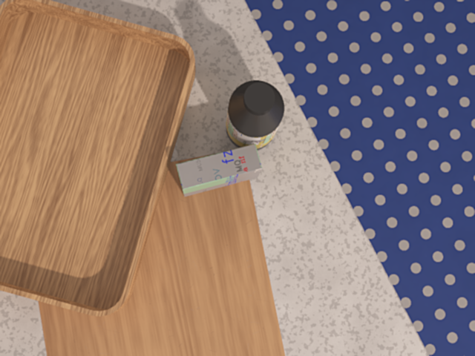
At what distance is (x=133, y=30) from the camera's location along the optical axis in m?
0.790

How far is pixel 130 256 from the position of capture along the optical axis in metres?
0.790

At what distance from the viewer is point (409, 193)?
1484mm

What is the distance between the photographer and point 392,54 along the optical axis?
1523 mm

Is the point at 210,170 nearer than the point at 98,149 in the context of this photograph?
Yes

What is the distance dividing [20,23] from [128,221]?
264 mm

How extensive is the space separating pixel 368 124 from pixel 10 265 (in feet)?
3.006

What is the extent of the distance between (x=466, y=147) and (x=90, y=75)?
0.952 metres

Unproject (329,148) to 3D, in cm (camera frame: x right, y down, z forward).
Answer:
(19.3, -6.2, 148.9)

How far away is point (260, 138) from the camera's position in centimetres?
74.0

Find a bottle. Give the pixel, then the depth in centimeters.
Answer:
[254, 114], 69.3 centimeters

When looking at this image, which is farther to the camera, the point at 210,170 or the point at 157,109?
the point at 157,109

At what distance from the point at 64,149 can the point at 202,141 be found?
15.7 cm

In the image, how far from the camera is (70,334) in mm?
779

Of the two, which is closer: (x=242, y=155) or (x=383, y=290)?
(x=242, y=155)

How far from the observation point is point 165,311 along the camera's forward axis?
0.787m

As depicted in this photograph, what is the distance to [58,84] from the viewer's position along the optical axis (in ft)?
2.665

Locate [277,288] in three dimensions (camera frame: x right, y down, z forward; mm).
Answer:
(46, 124, 796)
